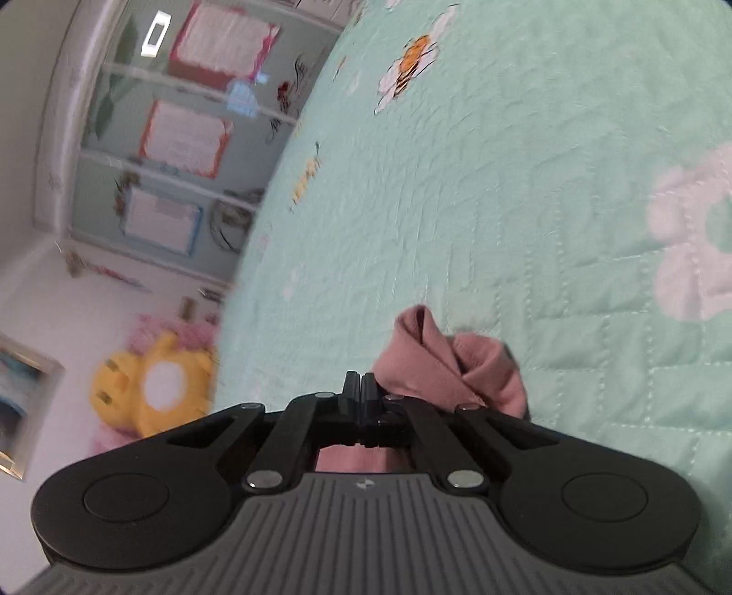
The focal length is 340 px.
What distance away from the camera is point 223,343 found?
1.256 meters

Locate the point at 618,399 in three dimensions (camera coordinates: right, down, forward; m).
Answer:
(0.060, 0.024, 0.064)

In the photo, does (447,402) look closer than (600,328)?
No

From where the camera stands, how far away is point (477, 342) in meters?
0.104

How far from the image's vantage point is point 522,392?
0.294 ft

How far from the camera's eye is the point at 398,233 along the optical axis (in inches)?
7.75

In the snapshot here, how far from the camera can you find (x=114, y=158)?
69.16 inches

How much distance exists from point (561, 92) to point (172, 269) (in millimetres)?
2796

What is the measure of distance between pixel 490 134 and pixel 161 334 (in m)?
1.958

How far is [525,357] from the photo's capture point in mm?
95

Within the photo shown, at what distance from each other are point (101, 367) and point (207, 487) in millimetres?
1622

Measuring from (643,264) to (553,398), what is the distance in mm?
44

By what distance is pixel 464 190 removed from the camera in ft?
0.485

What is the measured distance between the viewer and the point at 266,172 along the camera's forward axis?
83.97 inches

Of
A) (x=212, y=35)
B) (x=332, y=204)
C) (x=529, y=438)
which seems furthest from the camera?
(x=212, y=35)

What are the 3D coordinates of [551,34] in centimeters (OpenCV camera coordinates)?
(8.6, -12.5, 10.7)

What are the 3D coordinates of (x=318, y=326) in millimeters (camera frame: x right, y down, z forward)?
(-42, 22, 280)

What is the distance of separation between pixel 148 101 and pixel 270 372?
2.263m

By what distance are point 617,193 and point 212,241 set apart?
2.602 metres

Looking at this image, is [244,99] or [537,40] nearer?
[537,40]

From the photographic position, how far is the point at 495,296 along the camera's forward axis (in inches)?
4.47

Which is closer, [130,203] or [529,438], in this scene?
[529,438]

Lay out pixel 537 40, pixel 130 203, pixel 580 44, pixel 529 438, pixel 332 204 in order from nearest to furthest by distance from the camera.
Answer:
pixel 529 438 → pixel 580 44 → pixel 537 40 → pixel 332 204 → pixel 130 203
